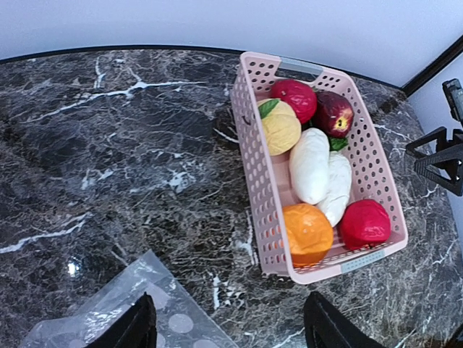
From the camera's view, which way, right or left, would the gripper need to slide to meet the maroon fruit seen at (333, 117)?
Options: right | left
right
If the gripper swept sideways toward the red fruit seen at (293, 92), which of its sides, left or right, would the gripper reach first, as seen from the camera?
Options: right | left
left
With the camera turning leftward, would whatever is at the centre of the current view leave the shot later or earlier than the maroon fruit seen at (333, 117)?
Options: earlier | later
later
